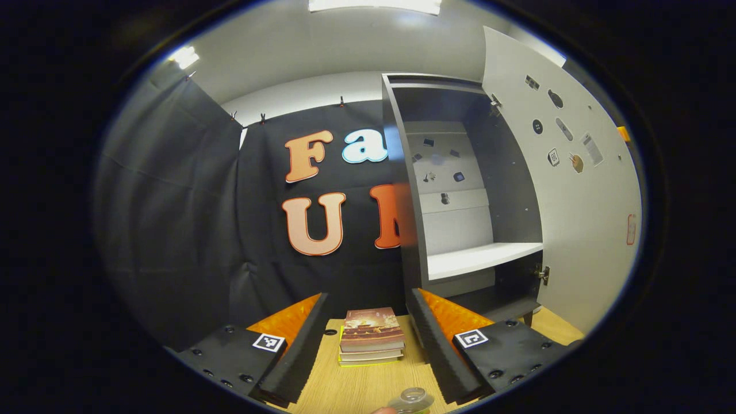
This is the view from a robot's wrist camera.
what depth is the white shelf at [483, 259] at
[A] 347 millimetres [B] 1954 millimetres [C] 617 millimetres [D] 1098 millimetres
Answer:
[A] 347 millimetres
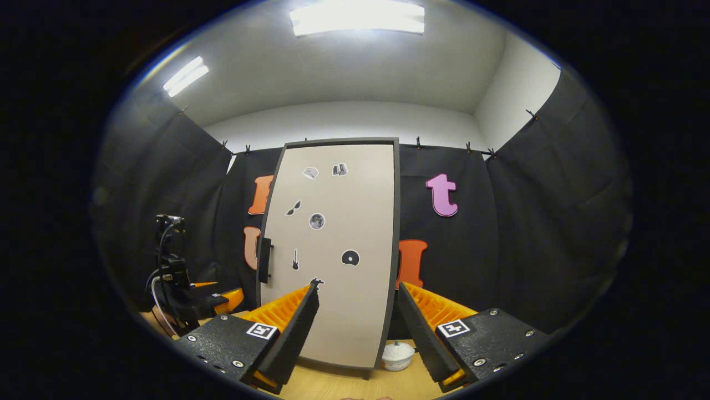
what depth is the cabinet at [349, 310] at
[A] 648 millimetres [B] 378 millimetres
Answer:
[B] 378 millimetres
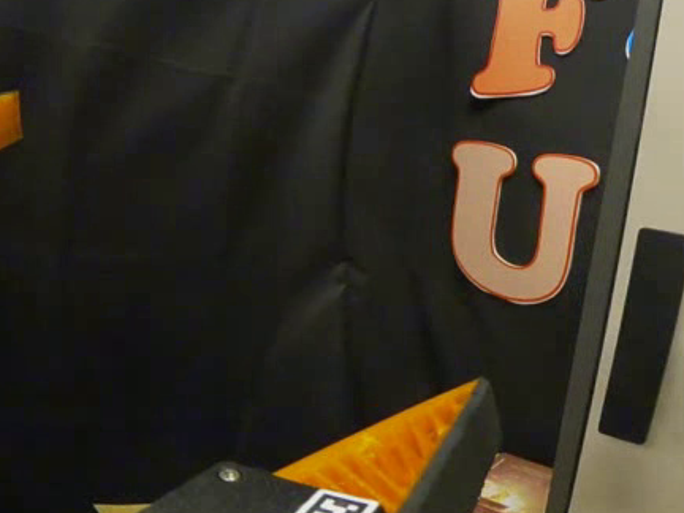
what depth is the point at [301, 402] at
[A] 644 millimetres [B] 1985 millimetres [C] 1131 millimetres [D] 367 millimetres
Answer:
[C] 1131 millimetres
